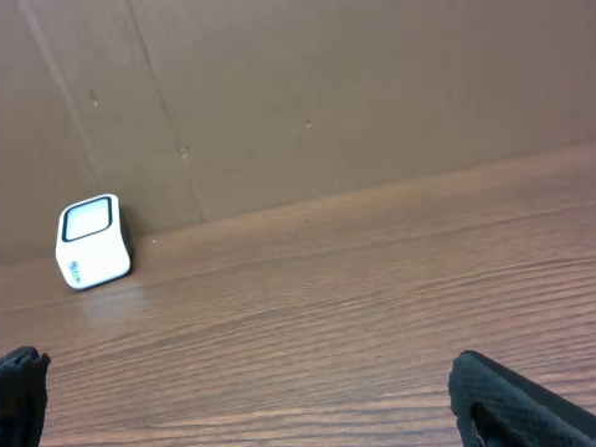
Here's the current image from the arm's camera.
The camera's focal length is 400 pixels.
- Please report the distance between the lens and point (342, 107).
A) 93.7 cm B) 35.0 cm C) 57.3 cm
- C)
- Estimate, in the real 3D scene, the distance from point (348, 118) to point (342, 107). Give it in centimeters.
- 1.9 cm
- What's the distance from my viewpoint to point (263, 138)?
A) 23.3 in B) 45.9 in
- A)
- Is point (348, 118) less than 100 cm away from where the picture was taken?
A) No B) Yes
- B)
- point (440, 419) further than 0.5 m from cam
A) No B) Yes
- A)
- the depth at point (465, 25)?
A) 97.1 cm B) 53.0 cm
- B)
